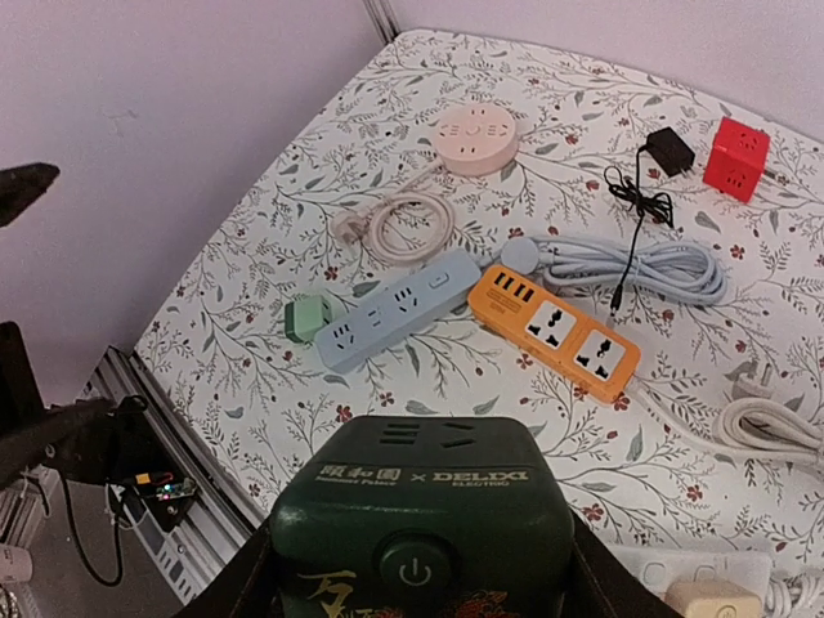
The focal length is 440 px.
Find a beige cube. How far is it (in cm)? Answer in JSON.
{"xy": [697, 599], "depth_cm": 19.2}
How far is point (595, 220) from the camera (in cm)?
41.9
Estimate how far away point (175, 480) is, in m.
0.422
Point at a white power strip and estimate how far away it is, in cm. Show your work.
Location: (430, 292)
Edge pixels: (321, 357), (475, 265)
Size in the image = sqrt((475 - 321)**2 + (357 - 265)**2) = 179 px
Real size ~ 17.1 cm
Depth = focal length * real size / size in the image = 440 * 17.1 / 179 = 42.0 cm
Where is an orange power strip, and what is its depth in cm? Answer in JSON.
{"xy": [571, 341], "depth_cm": 34.7}
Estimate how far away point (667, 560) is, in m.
0.251
